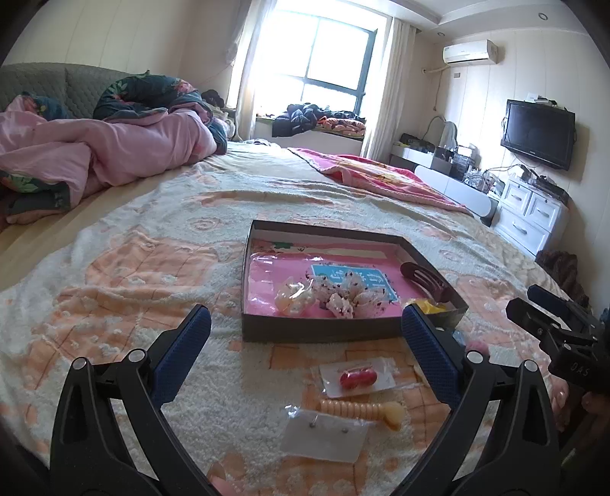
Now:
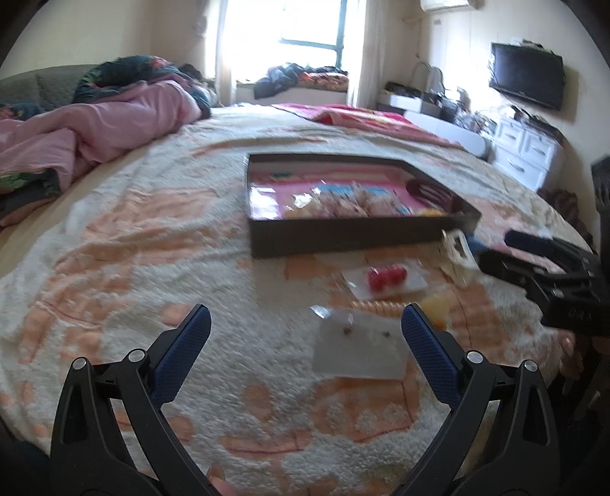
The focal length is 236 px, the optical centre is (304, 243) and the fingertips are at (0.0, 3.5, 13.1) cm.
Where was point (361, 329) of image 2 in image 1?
[324, 426]
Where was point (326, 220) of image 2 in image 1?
[312, 319]
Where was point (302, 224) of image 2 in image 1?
[289, 321]
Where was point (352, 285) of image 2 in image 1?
[326, 381]
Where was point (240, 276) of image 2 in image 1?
[230, 359]
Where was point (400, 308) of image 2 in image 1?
[363, 408]
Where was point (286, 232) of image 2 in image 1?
[274, 326]
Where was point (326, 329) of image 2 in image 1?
[294, 424]
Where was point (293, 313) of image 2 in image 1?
[271, 399]
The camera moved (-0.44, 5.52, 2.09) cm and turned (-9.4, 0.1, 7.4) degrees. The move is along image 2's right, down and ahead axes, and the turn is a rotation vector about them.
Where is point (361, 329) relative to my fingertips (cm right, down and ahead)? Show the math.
Same point in image 1: (324, 426)
Lens distortion: too large to triangulate
Depth by eye ~ 13.0 cm
Right of the camera ~ 3.4 cm
Down from the camera ~ 5.1 cm
From the fingertips = (right, down, depth) - fingertips = (3.4, 5.1, 13.0) - (0.0, 3.5, 13.1) = (3.4, 1.6, -0.1) cm
Would closing now pinch that exact spot? maybe
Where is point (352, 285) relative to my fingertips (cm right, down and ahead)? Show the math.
Same point in image 1: (326, 381)
Lens distortion: too large to triangulate
Depth by eye ~ 17.9 cm
Right of the camera ~ 3.8 cm
Down from the camera ~ 3.3 cm
From the fingertips = (right, down, depth) - fingertips = (3.8, 3.3, 17.9) - (0.0, 3.5, 13.1) = (3.8, -0.2, 4.8) cm
Would closing now pinch that exact spot? no
